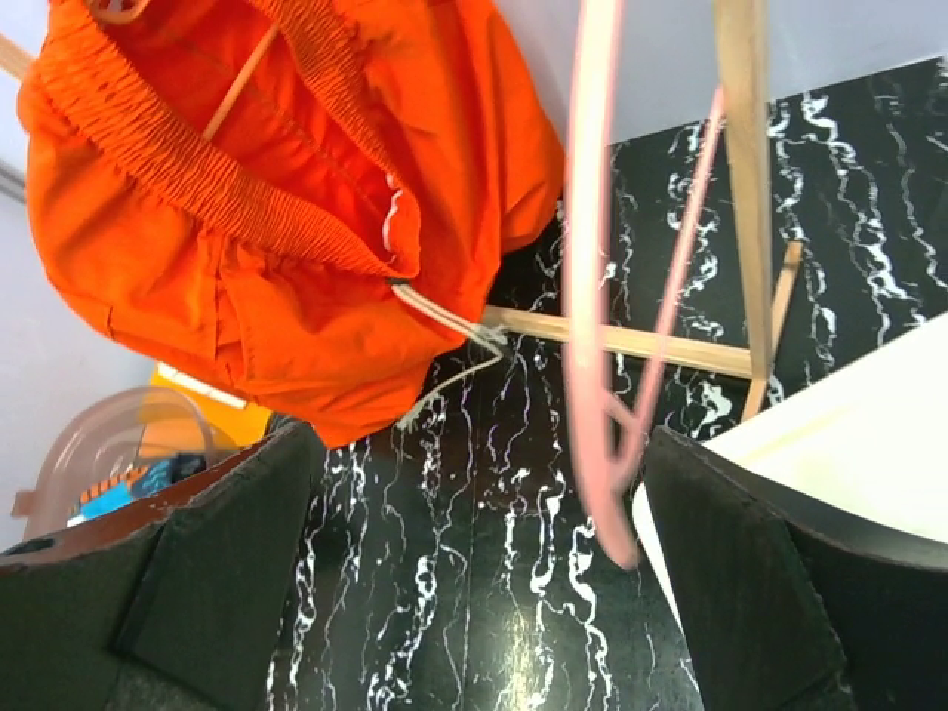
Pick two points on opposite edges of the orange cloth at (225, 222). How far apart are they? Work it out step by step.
True size ≈ 45.1 cm
Edges: (31, 222), (545, 222)
Size in pixels = 545 - 31 = 514 px
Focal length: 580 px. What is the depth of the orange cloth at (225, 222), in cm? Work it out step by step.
Depth = focal length · true size / size in pixels = 580 · 45.1 / 514 = 50.9 cm
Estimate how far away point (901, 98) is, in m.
0.60
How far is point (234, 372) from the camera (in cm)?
44.5
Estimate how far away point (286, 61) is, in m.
0.41
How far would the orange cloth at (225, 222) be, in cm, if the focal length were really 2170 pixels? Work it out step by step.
Depth = focal length · true size / size in pixels = 2170 · 45.1 / 514 = 190.4 cm
